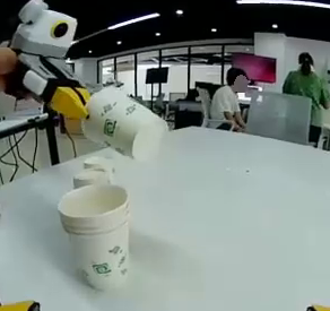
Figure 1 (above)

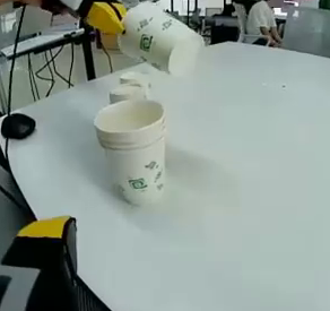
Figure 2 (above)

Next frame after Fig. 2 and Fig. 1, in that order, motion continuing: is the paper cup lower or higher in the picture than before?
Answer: lower
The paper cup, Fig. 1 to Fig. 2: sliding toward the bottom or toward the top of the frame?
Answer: toward the top
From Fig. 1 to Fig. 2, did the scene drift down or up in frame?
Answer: up
